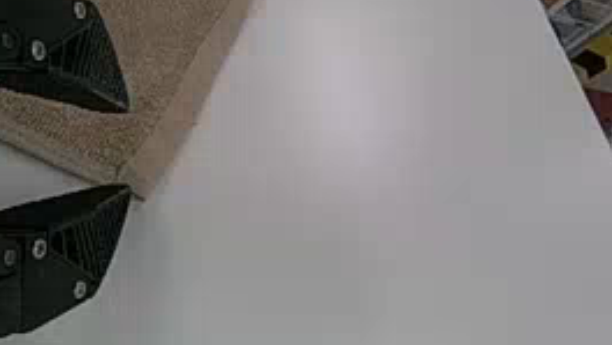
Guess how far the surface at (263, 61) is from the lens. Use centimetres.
It's 29.2 centimetres away.
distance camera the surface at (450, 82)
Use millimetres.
It's 367 millimetres away.
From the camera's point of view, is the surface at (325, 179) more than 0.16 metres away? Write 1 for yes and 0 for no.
1
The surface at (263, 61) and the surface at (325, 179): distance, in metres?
approx 0.079 metres
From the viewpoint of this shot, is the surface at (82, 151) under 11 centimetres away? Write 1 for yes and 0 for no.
0
